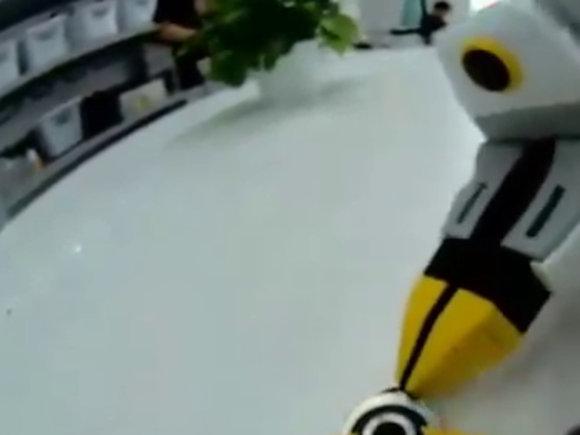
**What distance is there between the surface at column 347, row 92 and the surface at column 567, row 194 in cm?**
65.6 centimeters

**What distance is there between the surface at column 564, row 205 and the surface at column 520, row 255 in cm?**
2.6 centimeters

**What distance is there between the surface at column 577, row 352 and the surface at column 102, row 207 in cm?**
57.8 centimeters

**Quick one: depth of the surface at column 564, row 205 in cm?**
10.1 centimeters

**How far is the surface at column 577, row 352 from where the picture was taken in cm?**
12.2 centimeters

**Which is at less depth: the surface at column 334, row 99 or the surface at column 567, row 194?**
The surface at column 567, row 194

